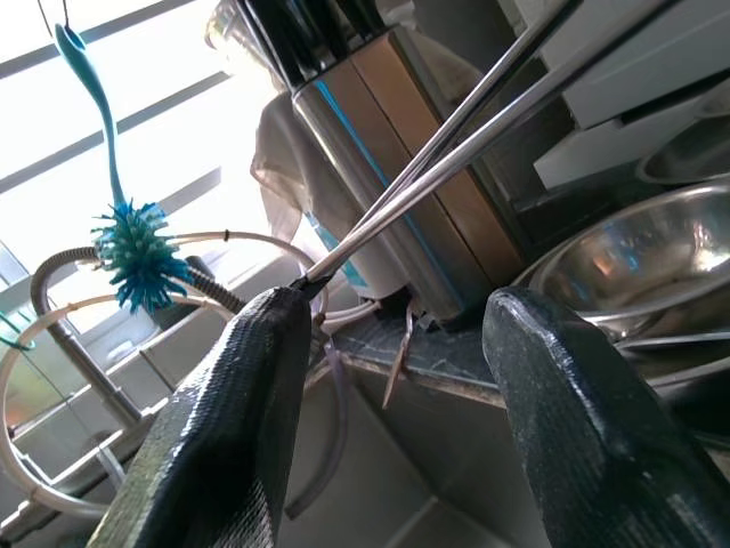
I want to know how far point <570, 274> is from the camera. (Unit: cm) around 26.7 centimetres
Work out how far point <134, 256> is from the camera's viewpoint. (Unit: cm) around 35.1 centimetres
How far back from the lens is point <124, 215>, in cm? around 37.0 centimetres
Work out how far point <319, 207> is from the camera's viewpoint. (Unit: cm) around 45.4 centimetres
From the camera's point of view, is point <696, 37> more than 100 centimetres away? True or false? false
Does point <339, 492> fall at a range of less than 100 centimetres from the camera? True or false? true
